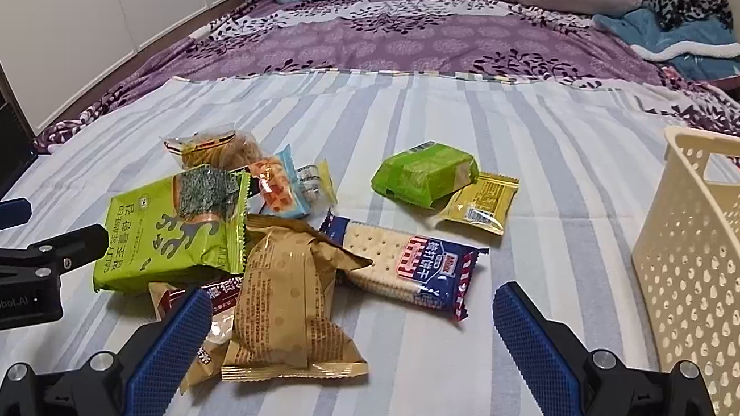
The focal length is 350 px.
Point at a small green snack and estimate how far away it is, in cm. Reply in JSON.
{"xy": [427, 172], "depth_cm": 26.3}
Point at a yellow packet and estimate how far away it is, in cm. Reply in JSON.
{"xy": [481, 205], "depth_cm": 25.9}
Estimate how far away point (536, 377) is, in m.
0.075
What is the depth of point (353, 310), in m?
0.219
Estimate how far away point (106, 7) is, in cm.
73.5
